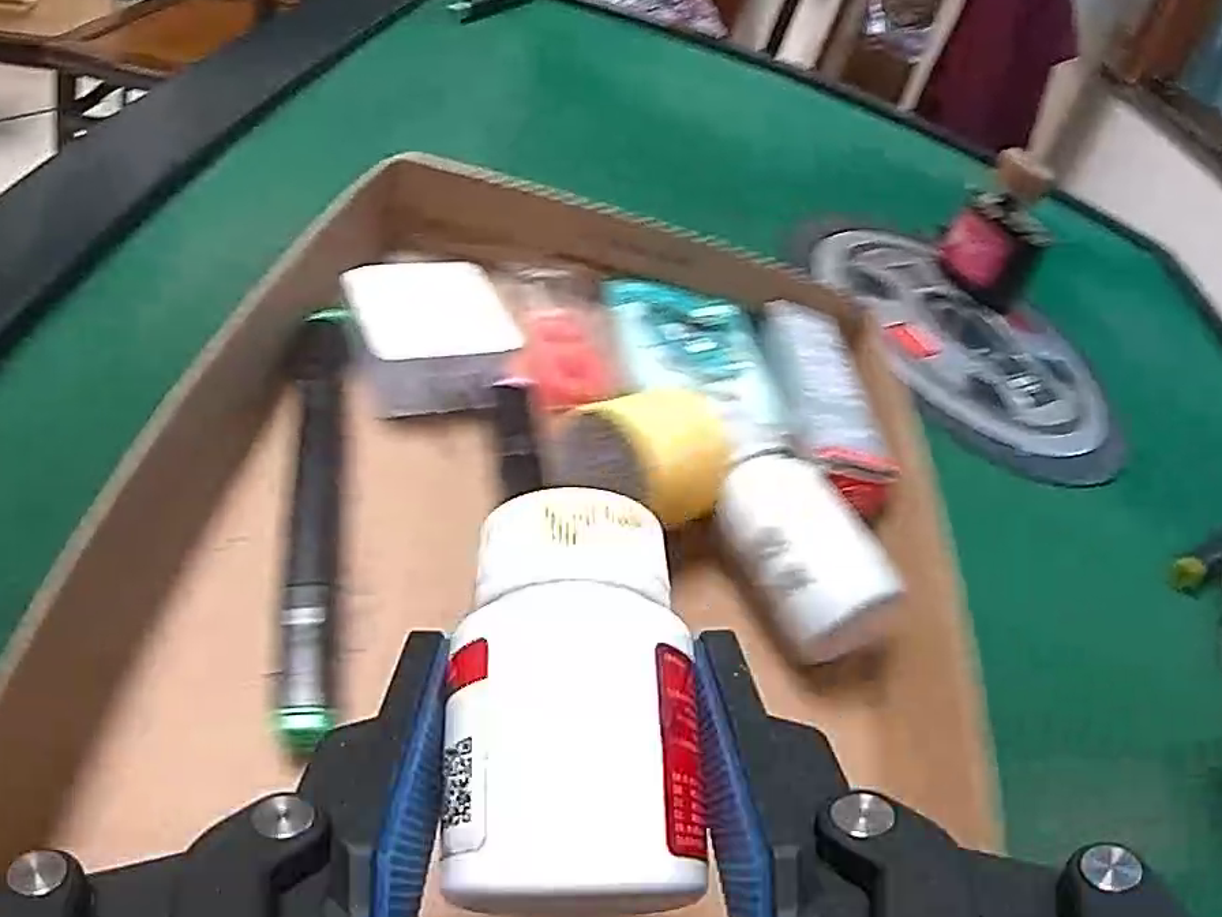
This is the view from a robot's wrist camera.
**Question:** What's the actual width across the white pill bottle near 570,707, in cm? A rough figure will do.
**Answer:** 3 cm.

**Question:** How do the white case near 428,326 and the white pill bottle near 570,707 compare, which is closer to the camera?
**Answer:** The white pill bottle.

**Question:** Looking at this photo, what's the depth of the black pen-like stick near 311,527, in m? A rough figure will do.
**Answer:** 0.20 m.

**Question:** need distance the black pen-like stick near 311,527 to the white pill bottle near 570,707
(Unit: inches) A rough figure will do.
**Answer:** 5 in.

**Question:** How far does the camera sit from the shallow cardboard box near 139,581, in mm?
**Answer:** 176 mm.

